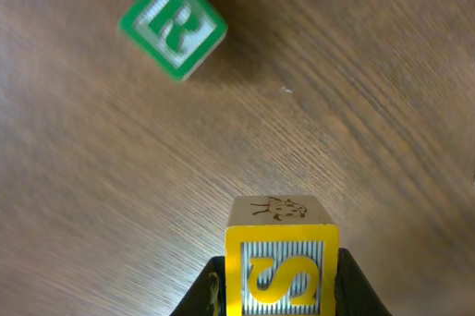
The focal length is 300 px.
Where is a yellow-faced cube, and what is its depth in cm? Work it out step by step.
Position in the image: (282, 234)
Endpoints: (225, 262), (336, 262)
Size in pixels = 336 - 225 = 111 px
Physical size ≈ 3.0 cm
Depth = focal length · physical size / size in pixels = 300 · 3.0 / 111 = 8.1 cm
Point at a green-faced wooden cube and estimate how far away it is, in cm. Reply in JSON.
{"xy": [176, 28], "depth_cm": 11.6}
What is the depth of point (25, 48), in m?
0.134
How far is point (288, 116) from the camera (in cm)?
16.6
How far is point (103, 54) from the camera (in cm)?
14.0
